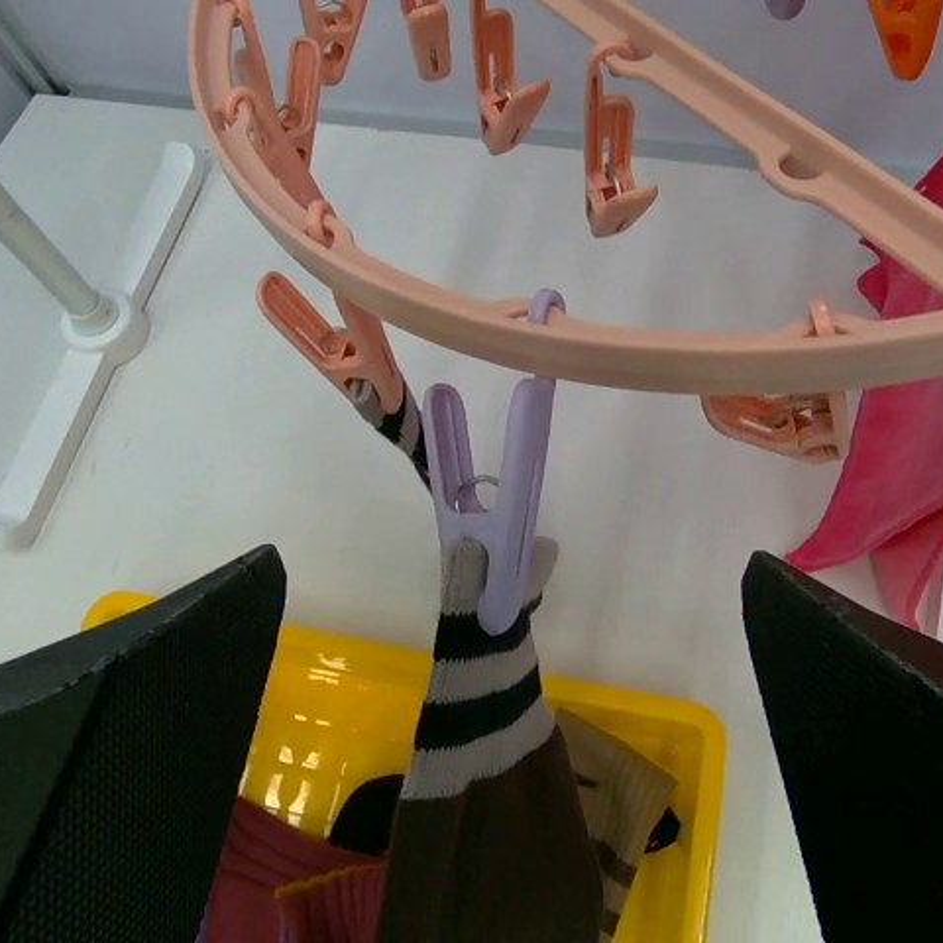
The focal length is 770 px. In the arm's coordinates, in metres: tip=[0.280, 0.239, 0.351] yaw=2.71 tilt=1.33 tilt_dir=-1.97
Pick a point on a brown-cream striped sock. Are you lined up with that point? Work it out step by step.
Brown-cream striped sock: at (492, 853)
Going straight down, the gripper lands at: (531, 615)
Gap right in the picture ≈ -0.015 m
Gap up in the picture ≈ -0.051 m
Picture right, in the arm's axes = (cos(yaw), sin(yaw)) = (cos(2.71), sin(2.71)) = (-0.908, 0.418)
Picture up, in the arm's axes = (-sin(yaw), cos(yaw)) = (-0.418, -0.908)
Move = gap right × picture right + gap up × picture up = -0.015 × (-0.908, 0.418) + (-0.051) × (-0.418, -0.908) = (0.035, 0.040) m
Goal = tip + move = (0.280, 0.239) + (0.035, 0.040) = (0.315, 0.279) m
Distance to move = √(0.035² + 0.040²) = 0.053 m
Lined up (within 0.02 m)? 0.053 ≥ 0.02, so no
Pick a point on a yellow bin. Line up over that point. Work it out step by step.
Yellow bin: at (344, 696)
Going straight down, the gripper lands at: (531, 615)
Gap right in the picture ≈ -0.149 m
Gap up in the picture ≈ 0.034 m (measured parallel to the ground, though from here the point appears below the landing spot)
Picture right, in the arm's axes = (cos(yaw), sin(yaw)) = (cos(2.71), sin(2.71)) = (-0.908, 0.418)
Picture up, in the arm's axes = (-sin(yaw), cos(yaw)) = (-0.418, -0.908)
Move = gap right × picture right + gap up × picture up = -0.149 × (-0.908, 0.418) + 0.034 × (-0.418, -0.908) = (0.121, -0.093) m
Goal = tip + move = (0.280, 0.239) + (0.121, -0.093) = (0.401, 0.146) m
Distance to move = √(0.121² + (-0.093)²) = 0.153 m
Lined up already (within 0.02 m)? 0.153 ≥ 0.02, so no
